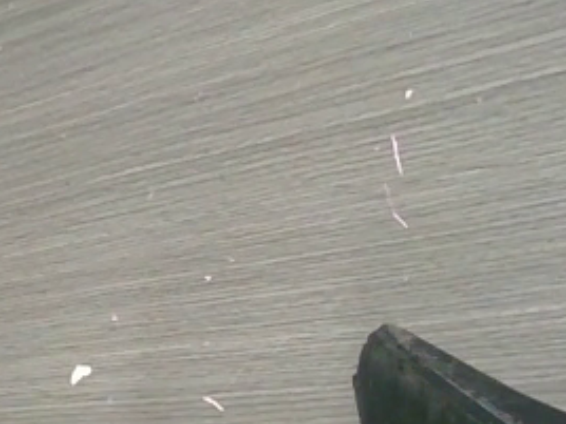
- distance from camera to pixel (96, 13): 45 cm
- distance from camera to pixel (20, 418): 37 cm
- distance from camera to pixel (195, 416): 34 cm
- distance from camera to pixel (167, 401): 35 cm
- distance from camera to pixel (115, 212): 40 cm
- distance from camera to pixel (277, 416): 33 cm
